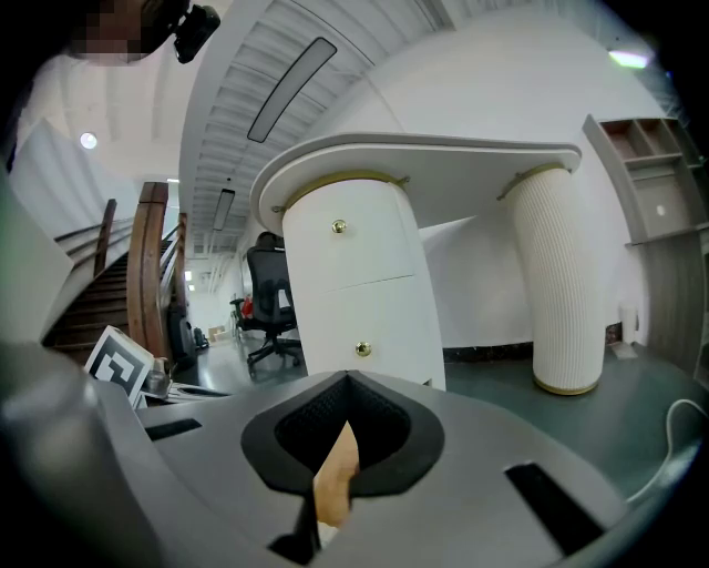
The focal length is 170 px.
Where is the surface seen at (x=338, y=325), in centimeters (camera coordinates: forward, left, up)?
(29.6, 2.6, -7.1)

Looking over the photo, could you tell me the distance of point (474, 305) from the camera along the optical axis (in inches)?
28.58

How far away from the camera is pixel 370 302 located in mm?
290

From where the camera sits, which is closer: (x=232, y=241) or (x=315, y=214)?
(x=315, y=214)

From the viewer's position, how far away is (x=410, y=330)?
0.971 feet

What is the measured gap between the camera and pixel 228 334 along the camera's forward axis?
12.390 feet

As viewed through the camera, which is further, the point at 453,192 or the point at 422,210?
the point at 422,210

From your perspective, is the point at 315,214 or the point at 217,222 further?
the point at 217,222

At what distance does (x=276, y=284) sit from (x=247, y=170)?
6.948 feet

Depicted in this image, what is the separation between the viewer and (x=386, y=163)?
31.7 centimetres

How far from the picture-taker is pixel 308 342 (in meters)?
0.338

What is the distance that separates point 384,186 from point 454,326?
2.582 feet

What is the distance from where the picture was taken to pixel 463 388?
54.9 cm

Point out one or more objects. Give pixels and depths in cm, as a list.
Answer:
- brass knob (361,350): 27.3 cm

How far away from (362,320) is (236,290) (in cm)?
474.4

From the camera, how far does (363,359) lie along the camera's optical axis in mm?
279

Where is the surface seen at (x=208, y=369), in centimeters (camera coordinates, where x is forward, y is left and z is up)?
(138.4, 159.0, -92.2)

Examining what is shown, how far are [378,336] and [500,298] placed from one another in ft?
2.462
